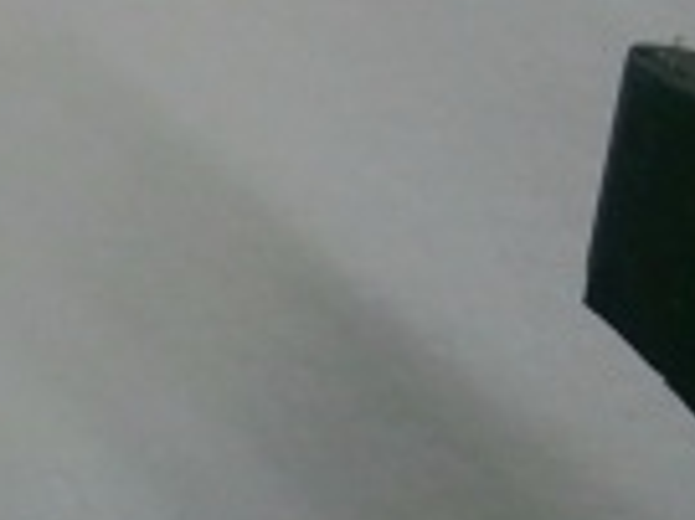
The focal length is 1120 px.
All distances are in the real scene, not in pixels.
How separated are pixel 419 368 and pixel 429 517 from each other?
1.8cm

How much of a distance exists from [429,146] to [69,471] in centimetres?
6.5

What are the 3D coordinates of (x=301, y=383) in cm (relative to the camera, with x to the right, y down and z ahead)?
(-0.7, 1.5, 14.7)

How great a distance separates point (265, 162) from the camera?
0.159 meters

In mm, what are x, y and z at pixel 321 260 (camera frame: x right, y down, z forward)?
(-4, 0, 153)

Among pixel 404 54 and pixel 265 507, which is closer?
pixel 265 507

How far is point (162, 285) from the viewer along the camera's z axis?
15.2 cm

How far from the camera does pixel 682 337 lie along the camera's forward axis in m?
0.098

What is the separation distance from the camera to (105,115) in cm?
16.2

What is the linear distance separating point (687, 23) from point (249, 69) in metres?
0.061

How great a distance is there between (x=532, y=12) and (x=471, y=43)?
0.033ft

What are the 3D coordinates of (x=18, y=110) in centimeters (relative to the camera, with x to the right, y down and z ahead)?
(-4.9, -2.2, 16.2)

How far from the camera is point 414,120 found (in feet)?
0.531

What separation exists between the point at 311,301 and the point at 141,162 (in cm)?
3.2

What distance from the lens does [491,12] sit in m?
0.168

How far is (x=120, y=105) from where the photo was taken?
163mm

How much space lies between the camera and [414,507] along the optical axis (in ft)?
0.464

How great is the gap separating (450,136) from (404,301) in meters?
0.025

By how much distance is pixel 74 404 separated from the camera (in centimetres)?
14.5

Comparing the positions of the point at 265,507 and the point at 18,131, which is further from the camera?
the point at 18,131
